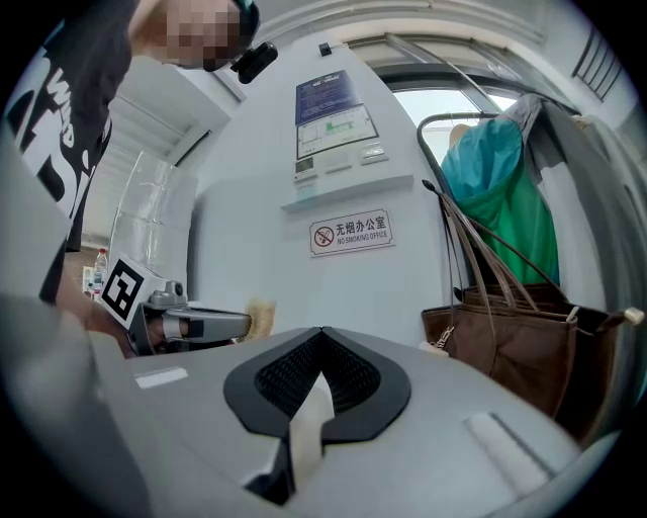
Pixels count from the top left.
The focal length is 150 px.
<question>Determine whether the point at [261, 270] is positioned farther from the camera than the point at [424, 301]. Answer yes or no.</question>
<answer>yes</answer>
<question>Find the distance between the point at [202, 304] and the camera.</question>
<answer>The depth is 63.1 centimeters.</answer>
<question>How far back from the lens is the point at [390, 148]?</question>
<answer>About 39.1 centimeters from the camera.</answer>
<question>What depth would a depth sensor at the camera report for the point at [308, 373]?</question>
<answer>8.8 centimeters or so.</answer>
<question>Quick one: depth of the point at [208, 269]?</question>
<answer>Estimated at 64.2 centimeters.</answer>
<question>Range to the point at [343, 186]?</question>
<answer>Somewhere near 42.3 centimeters.</answer>
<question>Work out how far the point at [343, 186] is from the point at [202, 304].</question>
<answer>I get 82.8 centimeters.</answer>
